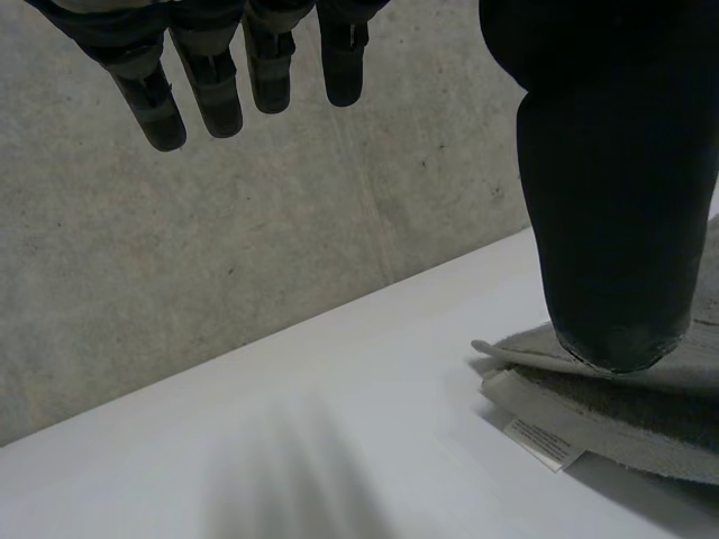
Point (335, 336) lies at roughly 510 millimetres from the camera.
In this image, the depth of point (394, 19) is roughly 603 millimetres.
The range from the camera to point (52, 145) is 491 millimetres.
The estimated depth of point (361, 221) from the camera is 628 millimetres.
